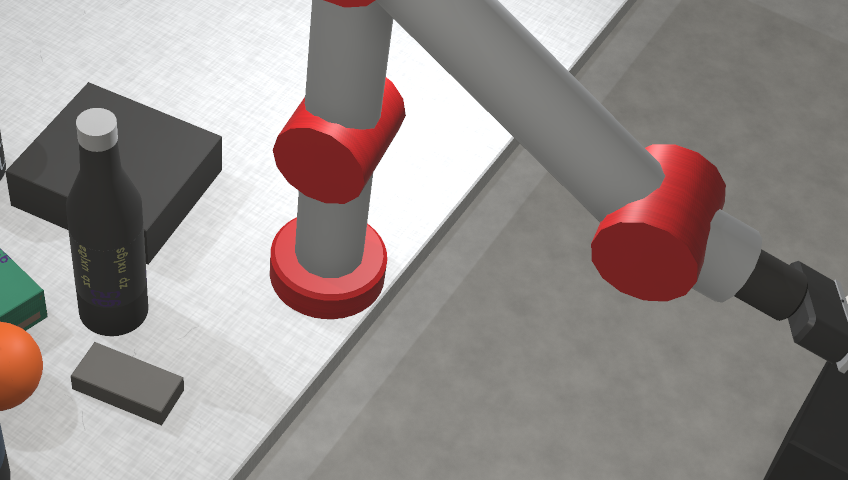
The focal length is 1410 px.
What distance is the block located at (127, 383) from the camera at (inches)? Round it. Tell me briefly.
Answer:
It's about 46 inches away.
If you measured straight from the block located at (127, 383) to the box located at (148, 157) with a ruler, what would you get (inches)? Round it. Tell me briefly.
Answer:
It comes to 9 inches.
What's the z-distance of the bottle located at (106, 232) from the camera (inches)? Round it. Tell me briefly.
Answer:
The camera is 44 inches from the bottle located at (106, 232).
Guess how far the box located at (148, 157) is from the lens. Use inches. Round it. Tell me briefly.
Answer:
The depth is 51 inches.
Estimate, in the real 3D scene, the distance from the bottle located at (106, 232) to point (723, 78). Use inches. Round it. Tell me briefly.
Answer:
Looks like 81 inches.
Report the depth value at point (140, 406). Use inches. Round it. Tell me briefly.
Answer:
About 45 inches.
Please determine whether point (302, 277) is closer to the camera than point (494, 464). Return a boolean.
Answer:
true
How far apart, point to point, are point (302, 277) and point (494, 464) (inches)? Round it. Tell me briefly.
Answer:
43 inches
